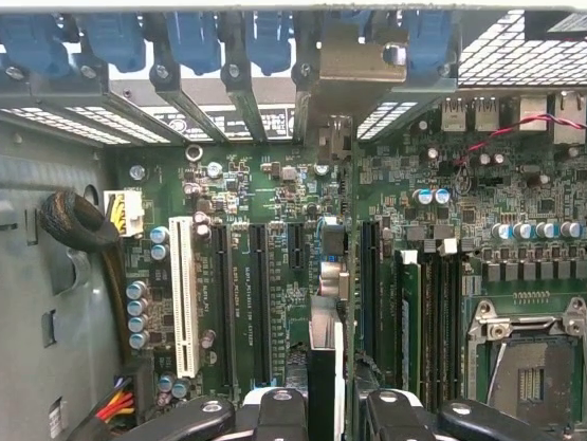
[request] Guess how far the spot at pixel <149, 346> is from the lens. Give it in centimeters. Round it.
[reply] 23 cm
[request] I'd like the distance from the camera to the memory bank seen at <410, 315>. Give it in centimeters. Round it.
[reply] 21 cm
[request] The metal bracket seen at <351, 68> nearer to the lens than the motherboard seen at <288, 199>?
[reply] yep
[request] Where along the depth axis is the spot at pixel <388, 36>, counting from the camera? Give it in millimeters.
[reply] 115 mm
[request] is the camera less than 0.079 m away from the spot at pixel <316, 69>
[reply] nope
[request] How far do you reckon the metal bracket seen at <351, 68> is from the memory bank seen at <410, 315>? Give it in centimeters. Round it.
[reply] 14 cm
